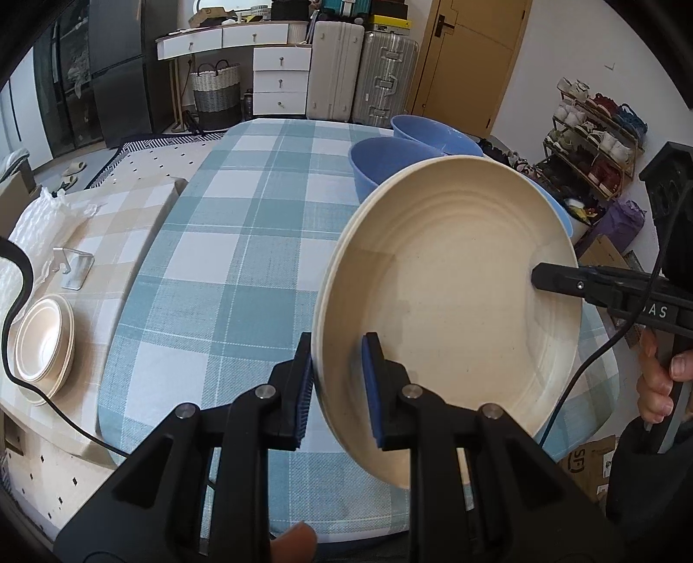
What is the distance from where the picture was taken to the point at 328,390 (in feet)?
0.368

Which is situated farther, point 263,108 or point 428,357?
point 263,108

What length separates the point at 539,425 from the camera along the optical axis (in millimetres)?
134

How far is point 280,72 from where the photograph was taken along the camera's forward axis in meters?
1.470

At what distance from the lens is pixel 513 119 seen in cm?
214.6

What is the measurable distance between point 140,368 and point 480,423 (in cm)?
29.5

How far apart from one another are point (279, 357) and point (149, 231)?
43.7 cm

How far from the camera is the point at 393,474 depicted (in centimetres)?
11.0

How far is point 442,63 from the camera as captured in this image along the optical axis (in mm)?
1873

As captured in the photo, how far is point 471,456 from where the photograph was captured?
0.061m

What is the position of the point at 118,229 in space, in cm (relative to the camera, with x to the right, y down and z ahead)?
(-50.5, -9.7, 44.2)

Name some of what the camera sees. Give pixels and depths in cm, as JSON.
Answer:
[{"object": "checked tablecloth", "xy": [225, 260], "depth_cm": 31.0}, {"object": "beige checked table", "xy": [126, 243], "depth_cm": 42.3}, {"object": "large cream plate", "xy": [451, 303], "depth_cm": 16.0}]

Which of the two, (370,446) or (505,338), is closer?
(370,446)

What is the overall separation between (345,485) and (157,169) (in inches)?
73.69

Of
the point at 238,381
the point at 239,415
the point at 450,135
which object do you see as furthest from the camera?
the point at 450,135

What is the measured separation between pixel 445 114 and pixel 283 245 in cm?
289.4

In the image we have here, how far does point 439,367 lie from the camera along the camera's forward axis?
15.4 centimetres

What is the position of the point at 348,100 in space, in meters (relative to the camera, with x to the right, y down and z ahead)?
(0.055, -1.291, 1.701)
